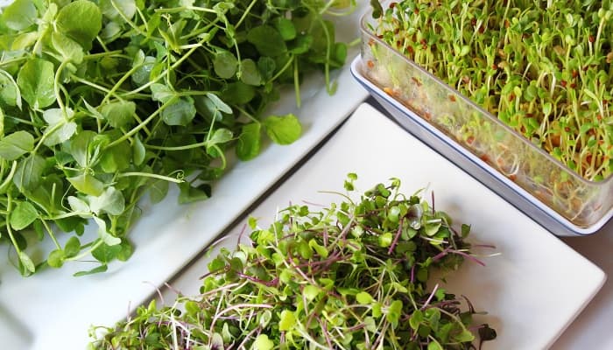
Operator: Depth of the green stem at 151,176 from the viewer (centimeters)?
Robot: 59.4 cm.
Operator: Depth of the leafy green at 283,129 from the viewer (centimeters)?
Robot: 64.7 cm.
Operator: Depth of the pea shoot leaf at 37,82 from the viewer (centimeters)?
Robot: 58.2 cm.
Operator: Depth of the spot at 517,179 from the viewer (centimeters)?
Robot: 58.4 cm.
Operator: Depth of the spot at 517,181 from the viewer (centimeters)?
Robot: 58.5 cm.
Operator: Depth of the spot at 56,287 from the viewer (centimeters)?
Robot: 61.8 cm.
